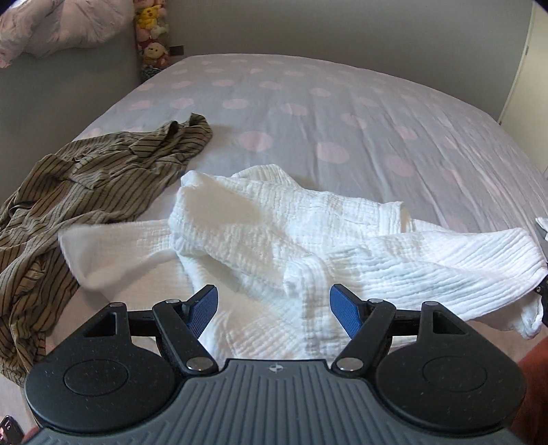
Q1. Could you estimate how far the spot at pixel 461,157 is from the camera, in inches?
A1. about 21.6 inches

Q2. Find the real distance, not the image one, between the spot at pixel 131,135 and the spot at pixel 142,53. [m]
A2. about 1.688 meters

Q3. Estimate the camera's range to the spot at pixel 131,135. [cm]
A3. about 46.3 centimeters

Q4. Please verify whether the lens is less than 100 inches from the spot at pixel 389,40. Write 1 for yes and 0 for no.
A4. 1

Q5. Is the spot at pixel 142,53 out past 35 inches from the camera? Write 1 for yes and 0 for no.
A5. 1

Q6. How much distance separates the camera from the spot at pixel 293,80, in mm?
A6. about 751 millimeters

